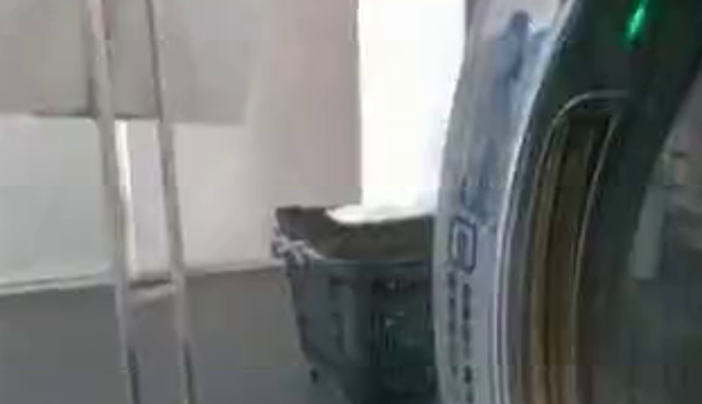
depth check: the point at (109, 68) beyond the point at (585, 44)? Write 1 for yes and 0 for no.

1

How far does the camera sit from the point at (481, 265)? Reply in plain English.

About 34.7 centimetres from the camera.

Need depth of the point at (560, 350) from the camera. Reply in plain English.

Roughly 34.3 centimetres.

Along the viewing direction, how far away is the point at (538, 116)? Reply in plain English.

32.0 centimetres from the camera.

Guess how far the point at (470, 208) is from the lens. Reply in plain English.

35.4 centimetres.

how far away is the point at (567, 326) from the camera in this shot
Reply in plain English.

I'd say 34.4 centimetres.

